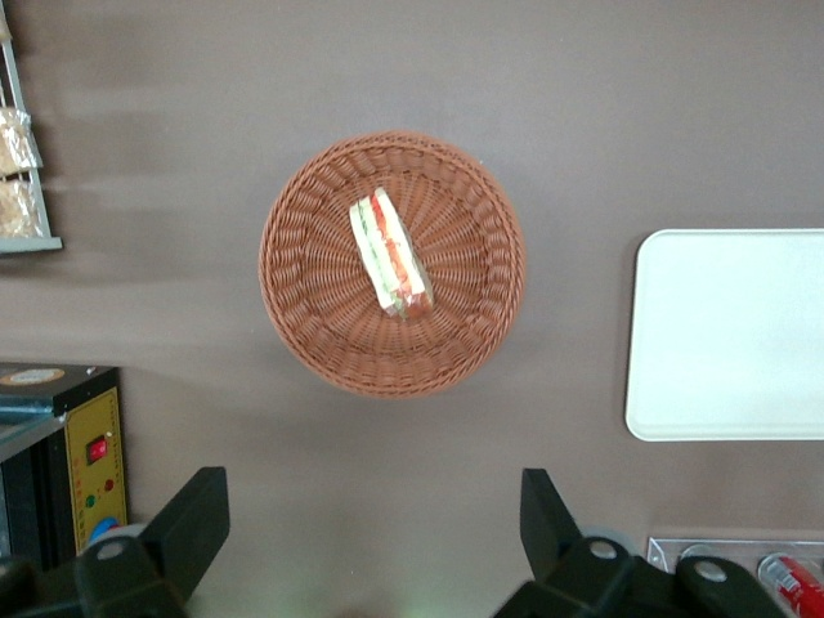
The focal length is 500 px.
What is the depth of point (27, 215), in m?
0.572
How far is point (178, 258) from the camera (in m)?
0.603
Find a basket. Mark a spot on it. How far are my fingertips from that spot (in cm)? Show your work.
Where the fingertips would meet: pixel (378, 475), depth ≈ 16.3 cm
Basket: pixel (294, 310), depth ≈ 58.1 cm
Ahead = object depth - fingertip depth = 58.1 - 16.3 = 41.8 cm
Right of the fingertips ≈ -12.9 cm
Down from the fingertips ≈ -5.8 cm
Total distance = √(ahead² + right² + down²) = √(41.8² + (-12.9)² + (-5.8)²) = 44.1 cm
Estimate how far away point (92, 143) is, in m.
0.580
